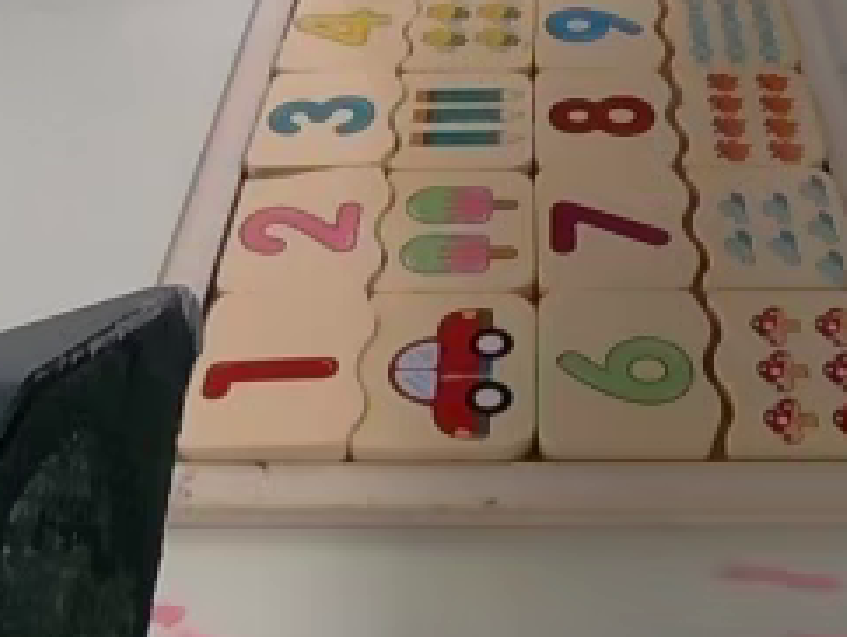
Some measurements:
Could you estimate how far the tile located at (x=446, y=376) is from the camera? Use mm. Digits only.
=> 219
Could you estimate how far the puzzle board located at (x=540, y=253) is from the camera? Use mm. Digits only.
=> 243
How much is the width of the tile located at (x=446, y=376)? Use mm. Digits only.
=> 28
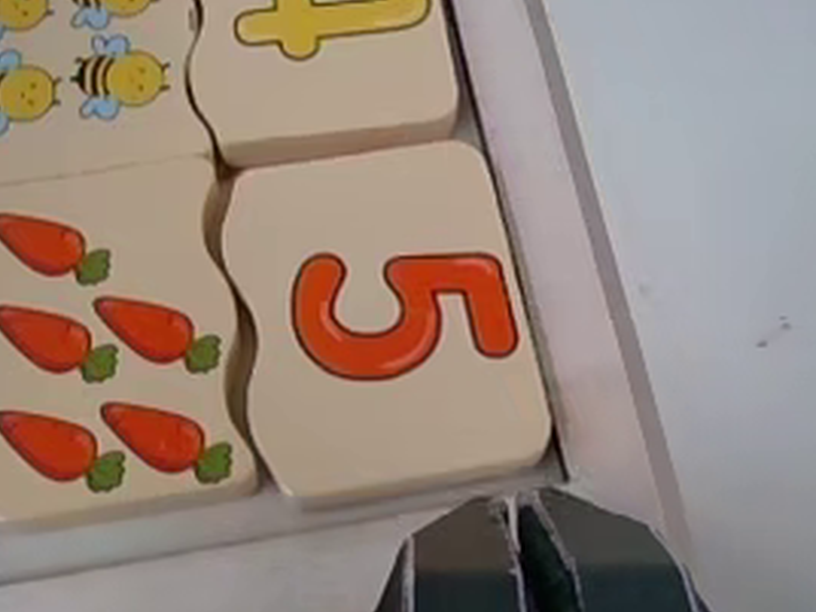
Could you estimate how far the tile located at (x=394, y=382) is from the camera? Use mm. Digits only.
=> 116
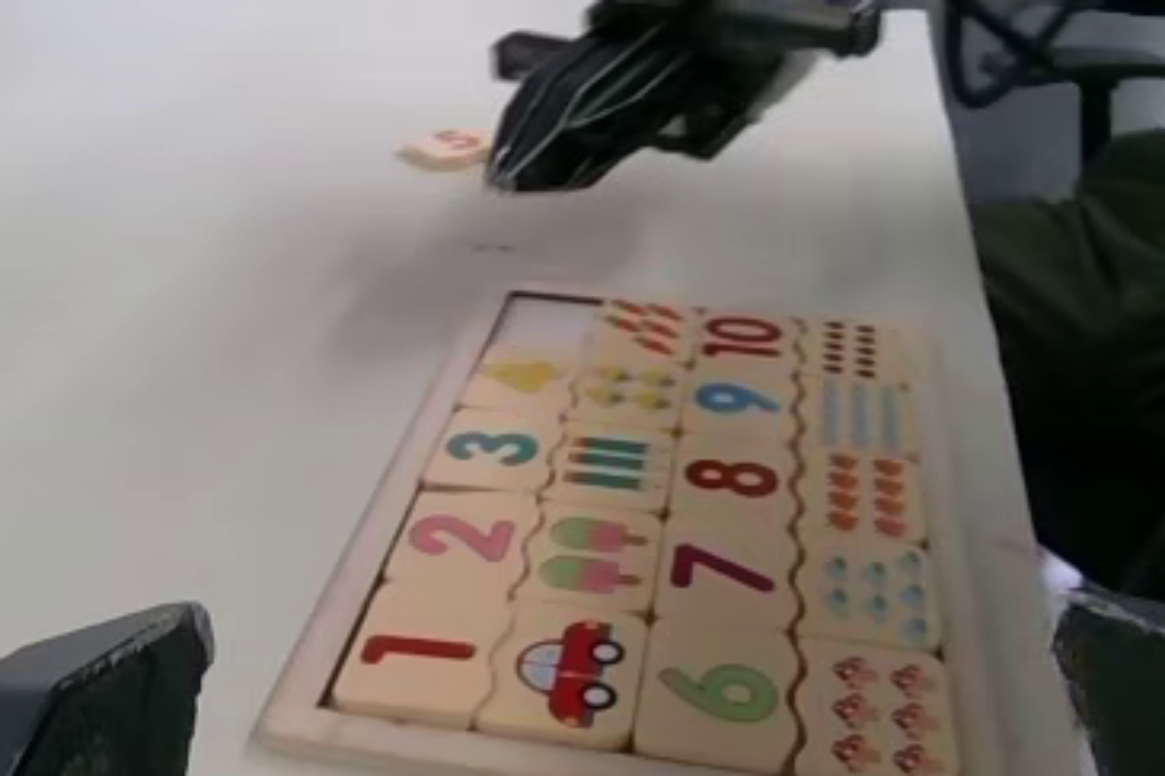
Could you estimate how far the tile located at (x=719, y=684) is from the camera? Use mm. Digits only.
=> 233
